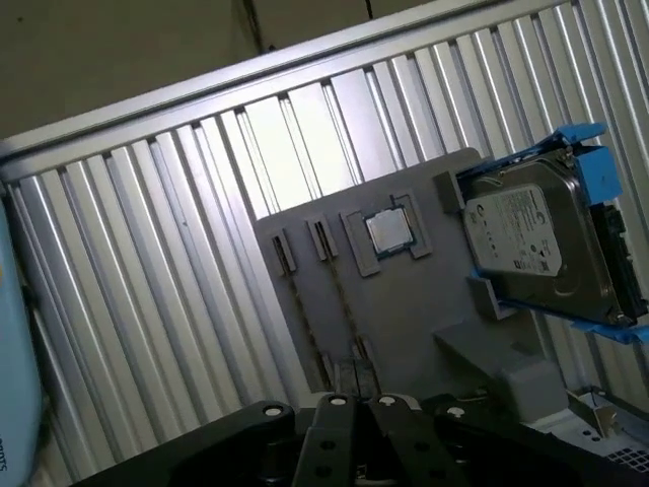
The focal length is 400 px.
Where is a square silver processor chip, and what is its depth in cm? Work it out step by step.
Pixel: (388, 227)
Opposite edges: (382, 211), (397, 250)
Span in the image = √((397 - 382)² + (250 - 211)²) = 42 px
True span ≈ 3.5 cm
Depth = focal length · true span / span in the image = 400 · 3.5 / 42 = 33.3 cm
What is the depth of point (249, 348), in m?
0.35
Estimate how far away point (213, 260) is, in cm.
34.5
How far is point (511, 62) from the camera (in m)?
0.35
